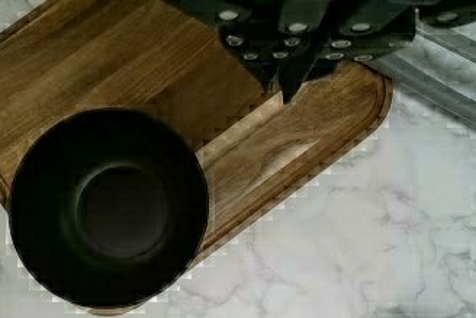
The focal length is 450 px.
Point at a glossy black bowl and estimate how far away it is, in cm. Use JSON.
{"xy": [109, 198], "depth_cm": 44.0}
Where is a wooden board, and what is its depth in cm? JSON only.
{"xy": [90, 54], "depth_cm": 46.8}
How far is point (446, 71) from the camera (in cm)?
44.6
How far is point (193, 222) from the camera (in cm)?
39.7
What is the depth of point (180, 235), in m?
0.411
